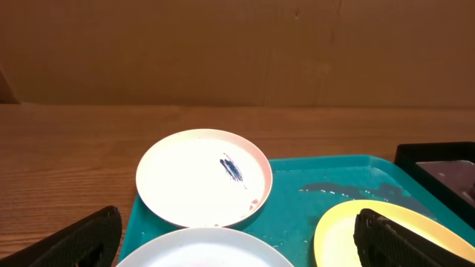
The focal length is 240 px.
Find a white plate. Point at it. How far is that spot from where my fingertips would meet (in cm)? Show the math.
Where the fingertips would meet: at (236, 219), depth ≈ 9.5 cm
White plate: at (203, 176), depth ≈ 35.2 cm
Ahead = object depth - fingertip depth = 35.2 - 9.5 = 25.7 cm
Right of the fingertips ≈ -5.0 cm
Down from the fingertips ≈ 2.8 cm
Distance = √(ahead² + right² + down²) = √(25.7² + (-5.0)² + 2.8²) = 26.3 cm
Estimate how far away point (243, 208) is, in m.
0.314
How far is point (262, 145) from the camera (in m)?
0.463
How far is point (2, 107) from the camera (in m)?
0.530
